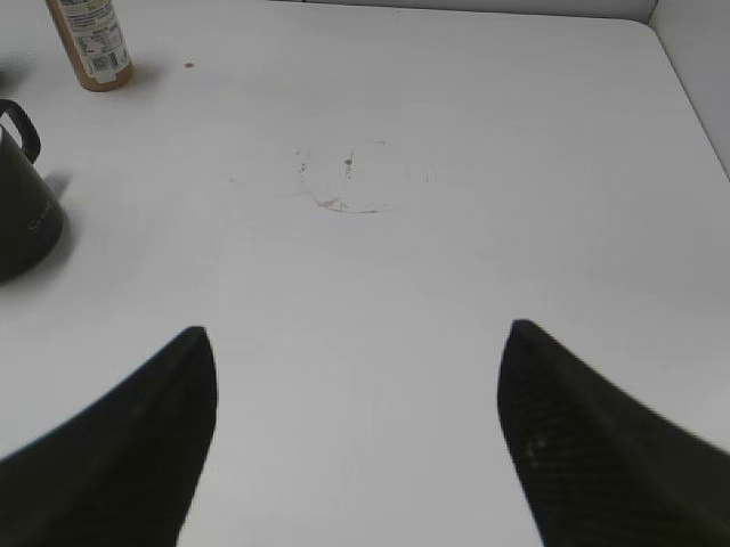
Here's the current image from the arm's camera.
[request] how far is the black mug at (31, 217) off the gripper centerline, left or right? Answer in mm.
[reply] Approximately 213 mm to the left.
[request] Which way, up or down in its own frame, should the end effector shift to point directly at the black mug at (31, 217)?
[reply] Shift down.
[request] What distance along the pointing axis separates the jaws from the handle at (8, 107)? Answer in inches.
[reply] Around 13.3 in forward.
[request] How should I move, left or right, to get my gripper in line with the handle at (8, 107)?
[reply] Going by the photo, left.
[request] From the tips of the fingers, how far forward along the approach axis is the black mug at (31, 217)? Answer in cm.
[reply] Something like 25.5 cm.
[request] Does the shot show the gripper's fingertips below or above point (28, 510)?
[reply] In the shot, the gripper's fingertips are above point (28, 510).
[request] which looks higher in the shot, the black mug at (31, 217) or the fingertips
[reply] The black mug at (31, 217) is higher in the shot.
